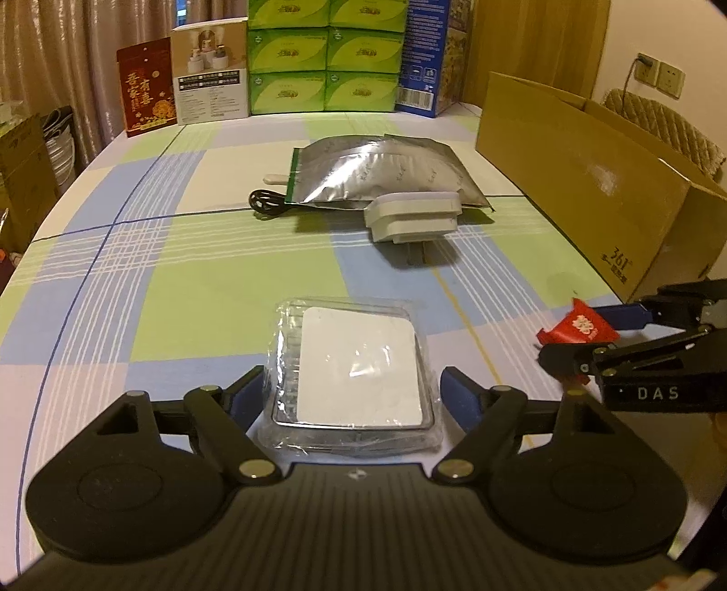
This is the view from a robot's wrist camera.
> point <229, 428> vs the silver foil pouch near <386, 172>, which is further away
The silver foil pouch near <386, 172>.
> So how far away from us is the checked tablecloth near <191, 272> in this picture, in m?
0.225 m.
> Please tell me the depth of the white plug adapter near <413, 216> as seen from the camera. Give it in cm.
22.0 cm.
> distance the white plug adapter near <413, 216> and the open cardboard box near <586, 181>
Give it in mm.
188 mm.
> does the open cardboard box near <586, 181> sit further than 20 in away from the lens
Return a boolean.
False
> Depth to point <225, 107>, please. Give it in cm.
47.0 cm.
